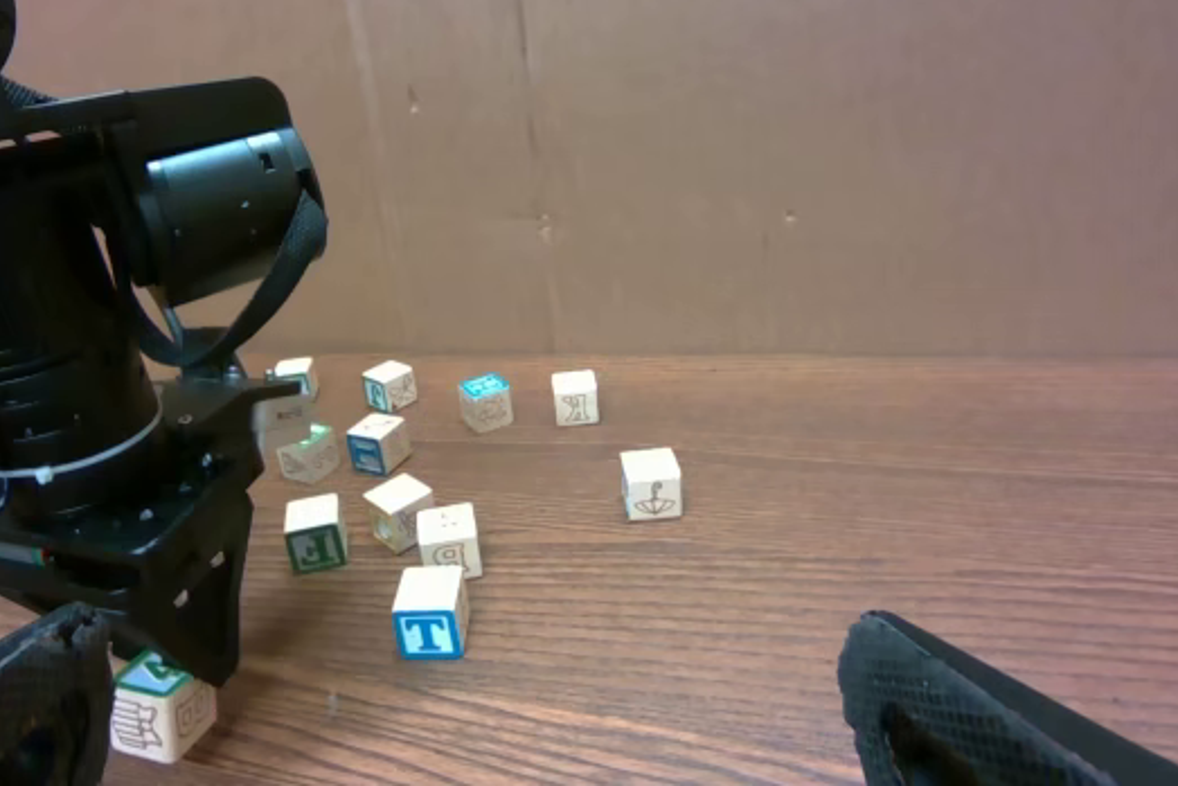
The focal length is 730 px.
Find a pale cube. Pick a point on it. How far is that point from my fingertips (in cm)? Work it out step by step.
Where the fingertips would meet: pixel (491, 646), depth ≈ 9.5 cm
Pale cube: pixel (647, 467), depth ≈ 41.0 cm
Ahead = object depth - fingertip depth = 41.0 - 9.5 = 31.5 cm
Right of the fingertips ≈ 8.7 cm
Down from the fingertips ≈ 1.5 cm
Distance = √(ahead² + right² + down²) = √(31.5² + 8.7² + 1.5²) = 32.7 cm
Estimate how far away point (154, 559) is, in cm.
22.9
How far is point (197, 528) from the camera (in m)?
0.25
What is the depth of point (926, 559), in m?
0.36
